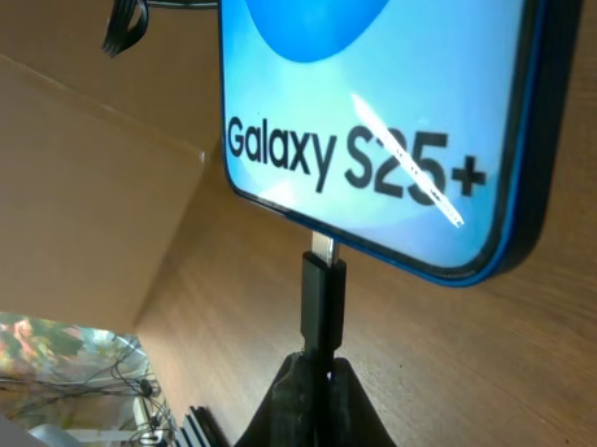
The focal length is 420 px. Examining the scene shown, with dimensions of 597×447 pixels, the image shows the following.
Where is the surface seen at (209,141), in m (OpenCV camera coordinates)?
(-0.175, -0.163, 0.850)

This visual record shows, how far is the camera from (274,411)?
0.221ft

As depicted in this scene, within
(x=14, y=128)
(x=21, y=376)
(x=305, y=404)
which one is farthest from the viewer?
(x=21, y=376)

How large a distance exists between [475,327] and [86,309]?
0.767m

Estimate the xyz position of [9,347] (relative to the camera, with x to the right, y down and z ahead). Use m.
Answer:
(-1.604, 0.695, 2.434)

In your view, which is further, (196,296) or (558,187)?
(196,296)

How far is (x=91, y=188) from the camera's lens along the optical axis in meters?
0.779

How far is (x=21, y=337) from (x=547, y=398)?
280.9cm

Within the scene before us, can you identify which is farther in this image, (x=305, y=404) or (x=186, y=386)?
(x=186, y=386)

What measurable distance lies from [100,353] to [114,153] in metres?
2.288

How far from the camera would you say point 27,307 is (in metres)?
0.809

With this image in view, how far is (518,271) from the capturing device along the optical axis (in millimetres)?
326

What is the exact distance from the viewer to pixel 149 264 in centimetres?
87.5

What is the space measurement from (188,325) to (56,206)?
32.0cm

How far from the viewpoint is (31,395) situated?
257.0cm

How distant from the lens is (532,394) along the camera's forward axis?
0.948 feet

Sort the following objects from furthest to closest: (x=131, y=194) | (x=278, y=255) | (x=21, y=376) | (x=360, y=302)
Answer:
(x=21, y=376) → (x=131, y=194) → (x=278, y=255) → (x=360, y=302)

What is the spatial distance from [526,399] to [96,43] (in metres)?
0.770

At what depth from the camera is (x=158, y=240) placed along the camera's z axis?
866 millimetres

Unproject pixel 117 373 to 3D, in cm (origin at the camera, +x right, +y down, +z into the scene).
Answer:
(-115.6, 96.6, 276.8)

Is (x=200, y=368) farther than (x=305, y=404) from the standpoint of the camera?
Yes

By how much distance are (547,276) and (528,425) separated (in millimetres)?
108

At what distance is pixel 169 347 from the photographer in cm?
73.5
